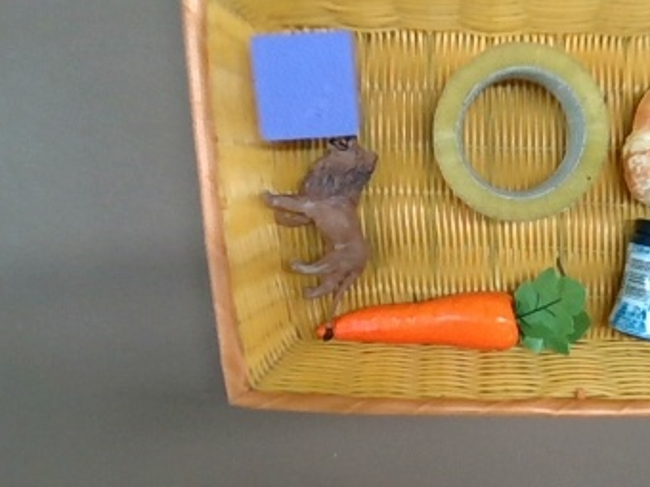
Of the two objects, the purple block located at x=304, y=71 and the tape, the one that is longer in reality is the tape.
For the yellow wicker tray located at x=639, y=14 to get to the purple block located at x=304, y=71, it must be dragged across the image to the left.
Since the tape won't move, the yellow wicker tray located at x=639, y=14 must go to the left in the image to meet it.
